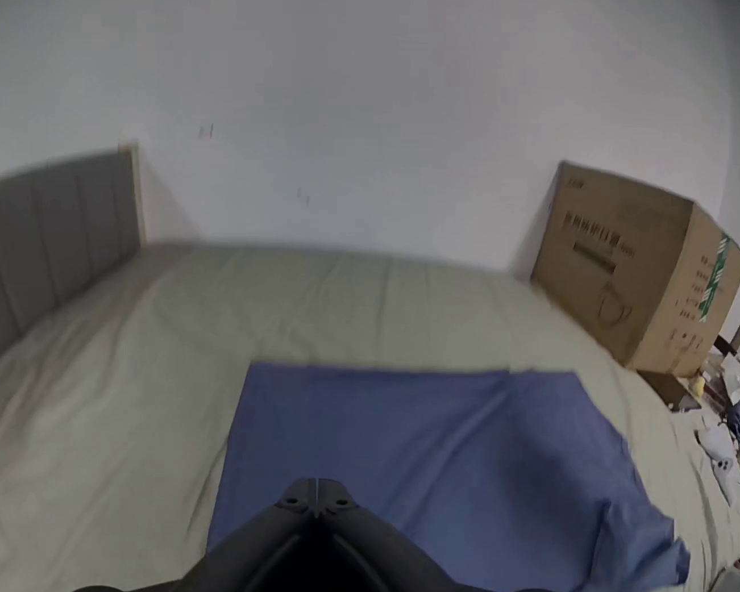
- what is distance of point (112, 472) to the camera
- 24.7 cm
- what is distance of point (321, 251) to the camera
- 104.5 cm
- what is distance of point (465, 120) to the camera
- 98.2 cm
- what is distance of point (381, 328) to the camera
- 64.7 cm
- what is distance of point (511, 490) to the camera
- 34.4 cm
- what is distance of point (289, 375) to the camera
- 46.8 cm
